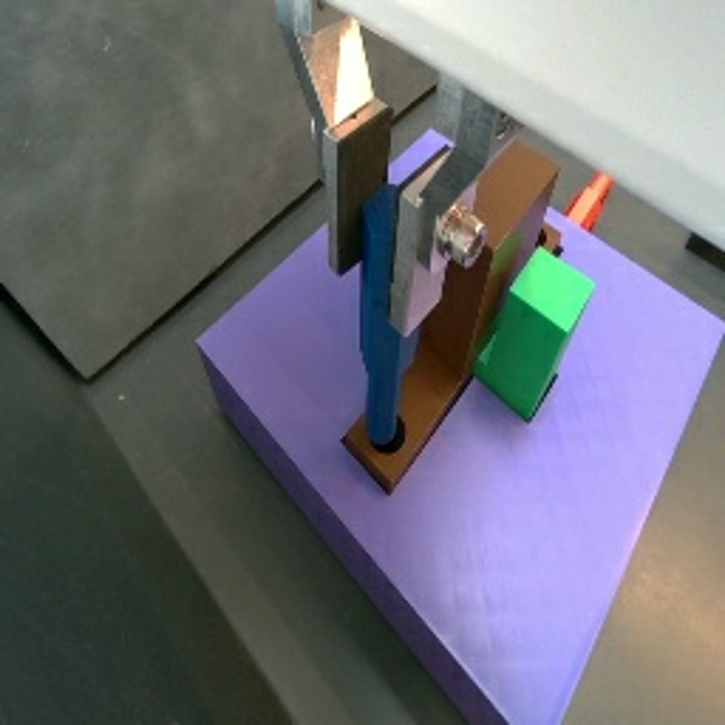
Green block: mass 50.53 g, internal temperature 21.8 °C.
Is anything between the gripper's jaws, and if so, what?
Yes, the gripper is holding a blue peg.
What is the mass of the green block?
50.53 g
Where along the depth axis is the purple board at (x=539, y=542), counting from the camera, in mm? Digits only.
207
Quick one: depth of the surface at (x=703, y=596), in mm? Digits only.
248
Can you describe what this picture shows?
A metal gripper holds a blue peg at a hole in a brown bracket, which sits on a purple base beside a green block, with a dark surface around it.
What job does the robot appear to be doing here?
Inserting or removing a peg
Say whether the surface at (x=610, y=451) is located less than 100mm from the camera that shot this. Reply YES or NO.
NO
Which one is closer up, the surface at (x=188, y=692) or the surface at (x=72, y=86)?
surface at (x=188, y=692)
